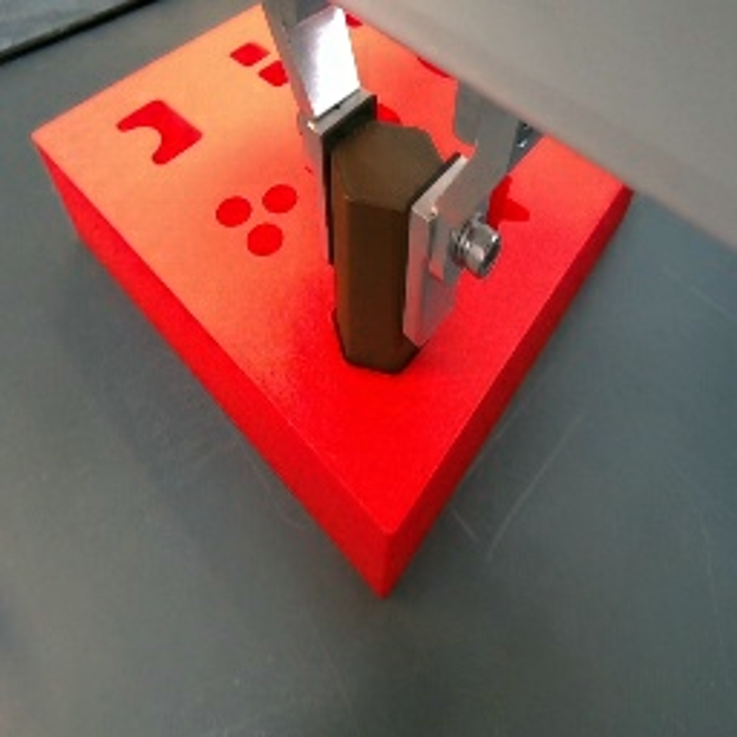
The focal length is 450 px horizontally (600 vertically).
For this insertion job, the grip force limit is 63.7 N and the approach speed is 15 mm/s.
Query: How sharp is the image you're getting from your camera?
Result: Slightly soft and low-resolution
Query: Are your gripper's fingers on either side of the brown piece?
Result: Yes, one metal finger is on each side of the brown piece.
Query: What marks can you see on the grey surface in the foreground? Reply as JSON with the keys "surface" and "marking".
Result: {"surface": "grey tabletop", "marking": "thin, light scratches"}
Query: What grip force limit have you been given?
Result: The grip force limit is 63.7 N.
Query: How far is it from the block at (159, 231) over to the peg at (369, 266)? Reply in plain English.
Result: About 4.2 inches.
